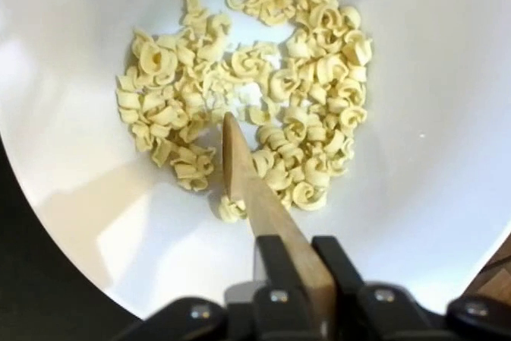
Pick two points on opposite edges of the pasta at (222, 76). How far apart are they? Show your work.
Actual size ~ 16.2 cm
Endpoints: (126, 60), (365, 101)
Size in the image = sqrt((365 - 126)**2 + (101 - 60)**2) = 242 px
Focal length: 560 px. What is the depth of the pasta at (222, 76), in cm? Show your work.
Distance from the camera = focal length * actual size / size in the image = 560 * 16.2 / 242 = 37.5 cm
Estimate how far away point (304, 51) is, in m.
0.374
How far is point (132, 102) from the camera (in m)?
0.380
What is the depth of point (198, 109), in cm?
39.0
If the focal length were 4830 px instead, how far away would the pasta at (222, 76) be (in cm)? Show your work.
Distance from the camera = focal length * actual size / size in the image = 4830 * 16.2 / 242 = 323.3 cm
